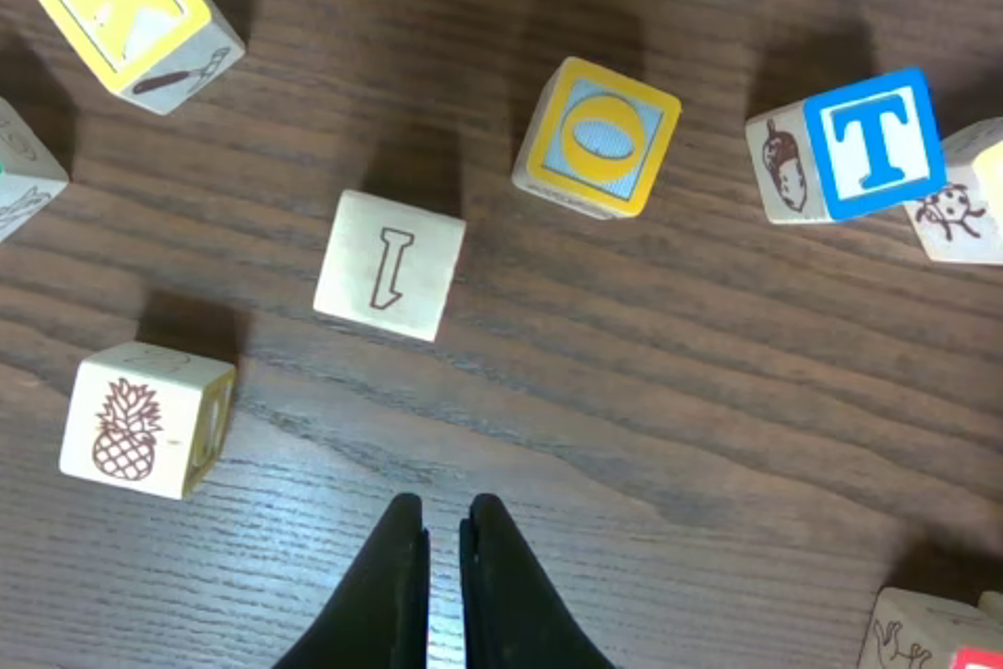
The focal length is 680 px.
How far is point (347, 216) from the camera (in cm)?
15.8
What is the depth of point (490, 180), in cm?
18.8
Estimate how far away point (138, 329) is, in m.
0.190
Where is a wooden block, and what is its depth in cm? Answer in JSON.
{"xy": [845, 147], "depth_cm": 15.9}
